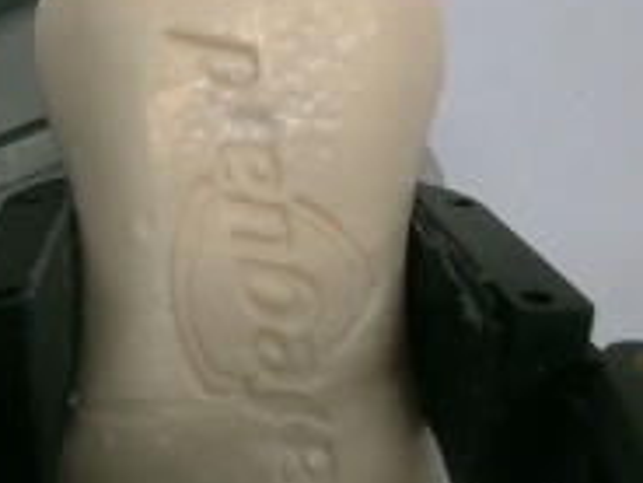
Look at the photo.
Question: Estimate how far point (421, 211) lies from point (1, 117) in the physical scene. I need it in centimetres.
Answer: about 8.2 cm

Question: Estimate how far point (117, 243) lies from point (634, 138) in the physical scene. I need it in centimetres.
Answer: about 15.4 cm

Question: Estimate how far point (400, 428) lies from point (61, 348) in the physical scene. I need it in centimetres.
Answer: about 3.7 cm

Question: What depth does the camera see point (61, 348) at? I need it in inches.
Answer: about 3.1 in

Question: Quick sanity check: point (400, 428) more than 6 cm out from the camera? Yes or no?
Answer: yes

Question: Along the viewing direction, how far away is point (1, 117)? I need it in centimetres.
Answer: about 13.3 cm

